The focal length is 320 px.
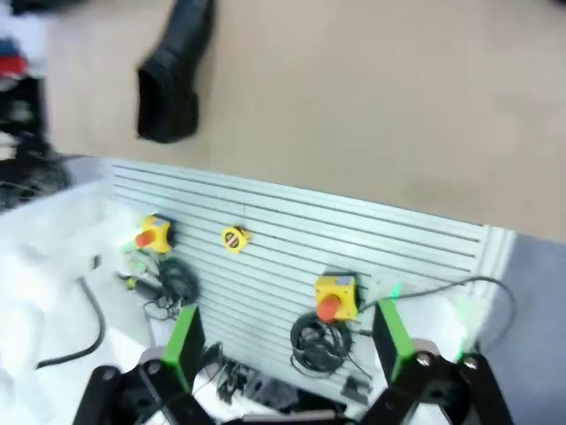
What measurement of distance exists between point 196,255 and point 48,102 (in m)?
0.623

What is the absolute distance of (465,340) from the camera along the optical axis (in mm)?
535

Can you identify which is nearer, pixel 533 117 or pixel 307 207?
pixel 533 117

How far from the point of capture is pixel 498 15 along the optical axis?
260 mm

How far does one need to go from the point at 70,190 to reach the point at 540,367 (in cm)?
297.6

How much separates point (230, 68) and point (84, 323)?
189.1 centimetres

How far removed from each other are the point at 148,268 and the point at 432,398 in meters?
0.902

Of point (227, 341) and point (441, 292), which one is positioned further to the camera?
point (227, 341)

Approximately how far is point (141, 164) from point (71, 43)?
0.381 metres

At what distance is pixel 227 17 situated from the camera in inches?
16.00

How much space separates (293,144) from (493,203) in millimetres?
280

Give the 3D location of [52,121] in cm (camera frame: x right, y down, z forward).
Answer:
(-65.0, -27.2, 71.0)

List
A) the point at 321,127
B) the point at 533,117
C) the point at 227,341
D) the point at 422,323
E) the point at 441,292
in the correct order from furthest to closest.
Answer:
the point at 227,341 > the point at 441,292 > the point at 422,323 > the point at 321,127 > the point at 533,117

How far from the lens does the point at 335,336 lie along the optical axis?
0.664 metres

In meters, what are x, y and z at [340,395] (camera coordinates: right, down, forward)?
(0.148, 0.463, 0.745)

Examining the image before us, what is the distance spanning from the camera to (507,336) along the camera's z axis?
3.915 ft

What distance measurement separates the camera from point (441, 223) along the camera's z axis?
51.2 centimetres

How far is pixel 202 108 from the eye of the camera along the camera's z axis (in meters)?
0.481

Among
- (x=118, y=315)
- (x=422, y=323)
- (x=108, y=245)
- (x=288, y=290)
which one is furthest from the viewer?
(x=118, y=315)

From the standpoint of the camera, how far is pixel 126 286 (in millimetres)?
1012

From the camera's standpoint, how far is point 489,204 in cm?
34.6

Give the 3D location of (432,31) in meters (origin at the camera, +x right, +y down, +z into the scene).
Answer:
(0.177, -0.221, 0.306)

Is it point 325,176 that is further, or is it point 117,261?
point 117,261
